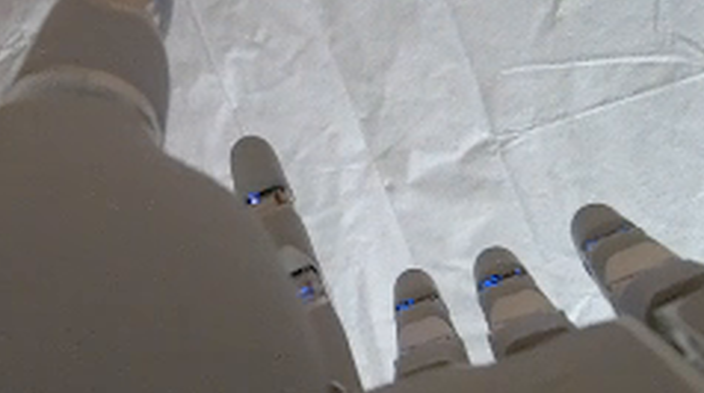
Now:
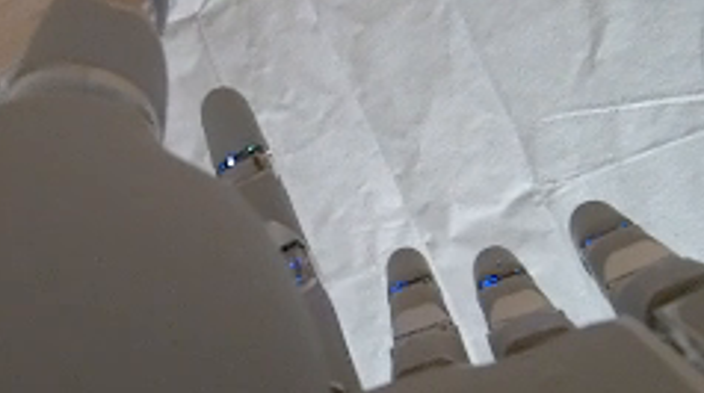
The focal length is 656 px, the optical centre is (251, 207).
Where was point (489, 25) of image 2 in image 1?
out of view
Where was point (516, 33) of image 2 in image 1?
out of view
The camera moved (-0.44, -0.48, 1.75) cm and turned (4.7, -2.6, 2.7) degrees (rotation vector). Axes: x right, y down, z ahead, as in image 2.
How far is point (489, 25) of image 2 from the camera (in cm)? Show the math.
In image 1: out of view, so can't triangulate
Depth ≈ 56.8 cm
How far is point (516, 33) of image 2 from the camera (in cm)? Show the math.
In image 1: out of view, so can't triangulate
Depth ≈ 56.0 cm
